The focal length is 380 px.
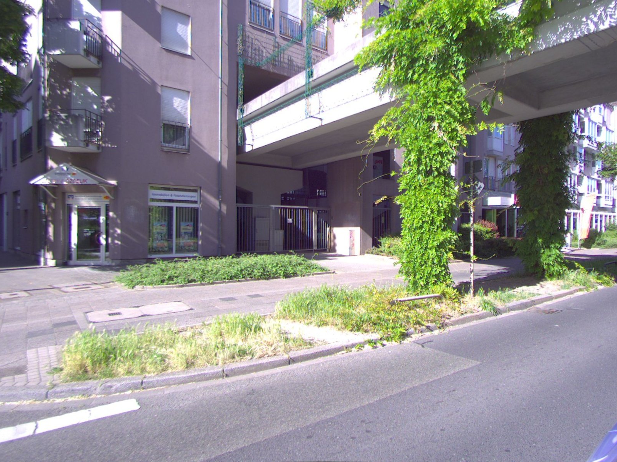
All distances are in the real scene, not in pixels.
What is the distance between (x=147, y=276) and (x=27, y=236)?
34.7 feet

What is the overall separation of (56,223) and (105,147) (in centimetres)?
307

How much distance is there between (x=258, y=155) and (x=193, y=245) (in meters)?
5.52

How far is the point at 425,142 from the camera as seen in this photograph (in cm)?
730

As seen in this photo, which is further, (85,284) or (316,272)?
(316,272)

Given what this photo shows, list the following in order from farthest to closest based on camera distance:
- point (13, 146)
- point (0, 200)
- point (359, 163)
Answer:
point (0, 200), point (13, 146), point (359, 163)

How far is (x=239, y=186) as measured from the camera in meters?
18.3

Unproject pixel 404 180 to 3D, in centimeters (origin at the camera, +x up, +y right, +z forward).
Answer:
(100, 197, 772)

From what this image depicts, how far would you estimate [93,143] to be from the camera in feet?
43.1

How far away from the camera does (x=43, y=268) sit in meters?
12.8

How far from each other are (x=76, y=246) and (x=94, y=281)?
515 cm

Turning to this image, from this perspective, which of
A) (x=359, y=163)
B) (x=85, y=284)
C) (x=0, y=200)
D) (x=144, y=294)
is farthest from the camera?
(x=0, y=200)

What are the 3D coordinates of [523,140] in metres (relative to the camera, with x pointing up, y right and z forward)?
(2.62, 6.47, 11.15)

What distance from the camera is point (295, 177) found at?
20002mm

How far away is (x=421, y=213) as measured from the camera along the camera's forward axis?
292 inches

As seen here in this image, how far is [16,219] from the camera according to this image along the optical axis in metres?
19.1

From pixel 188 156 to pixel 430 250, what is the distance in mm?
10589

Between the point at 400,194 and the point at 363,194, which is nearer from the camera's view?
the point at 400,194

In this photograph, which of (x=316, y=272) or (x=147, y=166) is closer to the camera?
(x=316, y=272)

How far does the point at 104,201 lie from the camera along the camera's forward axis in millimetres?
13742

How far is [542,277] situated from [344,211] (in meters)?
9.28

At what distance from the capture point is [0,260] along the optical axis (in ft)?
52.7

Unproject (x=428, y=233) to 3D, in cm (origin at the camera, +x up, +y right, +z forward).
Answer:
(-4, 236, 741)
